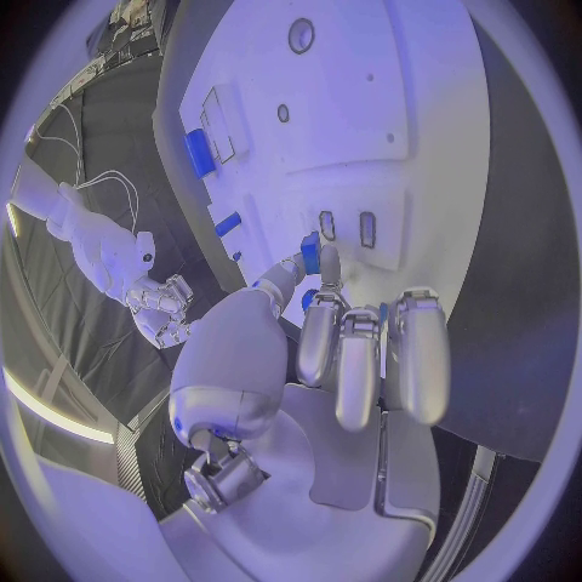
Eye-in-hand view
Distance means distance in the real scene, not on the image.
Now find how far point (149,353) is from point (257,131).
Around 1.322 m.
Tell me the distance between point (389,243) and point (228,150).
Best guess: 0.176 m.
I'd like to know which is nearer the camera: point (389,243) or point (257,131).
Point (389,243).
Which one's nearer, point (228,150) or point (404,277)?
Closer: point (404,277)
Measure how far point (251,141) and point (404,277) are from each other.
They're about 0.183 m apart.
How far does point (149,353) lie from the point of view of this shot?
Its depth is about 0.873 m.
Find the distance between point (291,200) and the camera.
Depth: 0.152 m.
